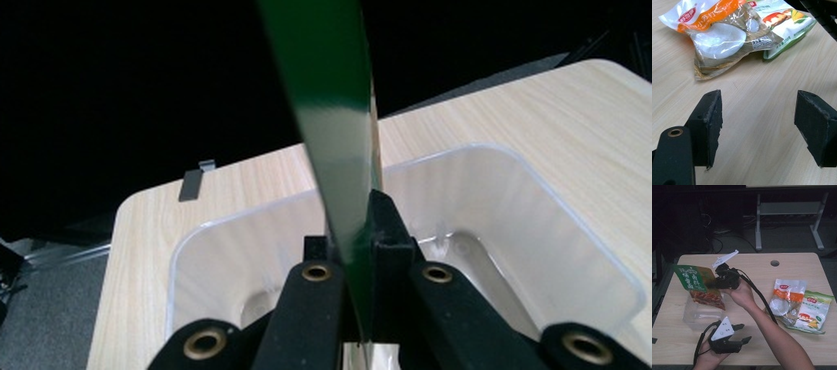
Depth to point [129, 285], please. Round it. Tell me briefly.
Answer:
32 centimeters.
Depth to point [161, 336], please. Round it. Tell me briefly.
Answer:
28 centimeters.
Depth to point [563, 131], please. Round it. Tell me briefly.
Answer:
36 centimeters.
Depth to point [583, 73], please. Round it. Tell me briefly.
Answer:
42 centimeters.
